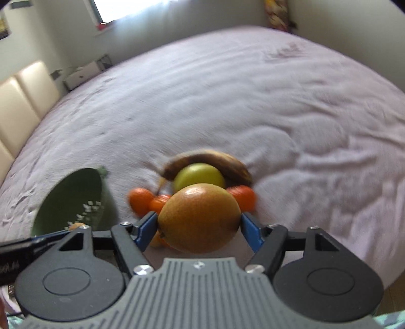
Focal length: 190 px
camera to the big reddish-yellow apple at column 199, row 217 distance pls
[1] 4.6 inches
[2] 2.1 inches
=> [1]
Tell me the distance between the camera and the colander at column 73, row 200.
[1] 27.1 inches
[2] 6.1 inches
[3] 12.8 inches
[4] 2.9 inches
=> [3]
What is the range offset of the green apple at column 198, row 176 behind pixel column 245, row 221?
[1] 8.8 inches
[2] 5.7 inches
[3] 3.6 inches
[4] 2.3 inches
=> [2]
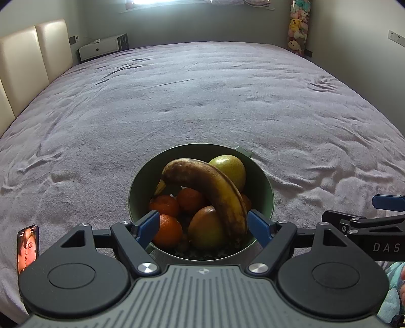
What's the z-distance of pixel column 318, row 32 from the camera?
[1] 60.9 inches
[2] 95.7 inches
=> [1]
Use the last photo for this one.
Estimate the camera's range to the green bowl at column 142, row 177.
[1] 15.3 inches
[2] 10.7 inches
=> [2]
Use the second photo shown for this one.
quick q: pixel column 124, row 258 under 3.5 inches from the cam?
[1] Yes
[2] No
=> [1]
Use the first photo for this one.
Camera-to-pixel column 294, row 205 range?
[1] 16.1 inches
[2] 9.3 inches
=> [2]
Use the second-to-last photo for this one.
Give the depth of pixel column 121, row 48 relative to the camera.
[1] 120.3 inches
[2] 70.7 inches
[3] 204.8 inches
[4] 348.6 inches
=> [2]
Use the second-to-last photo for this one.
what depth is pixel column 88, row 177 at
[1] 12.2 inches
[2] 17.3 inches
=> [1]
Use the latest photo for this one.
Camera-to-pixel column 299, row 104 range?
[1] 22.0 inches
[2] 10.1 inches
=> [1]
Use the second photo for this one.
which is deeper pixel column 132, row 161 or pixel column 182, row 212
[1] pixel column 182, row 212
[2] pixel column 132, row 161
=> [2]
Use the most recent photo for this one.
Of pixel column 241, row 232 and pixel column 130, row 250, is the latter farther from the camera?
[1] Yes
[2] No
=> [2]
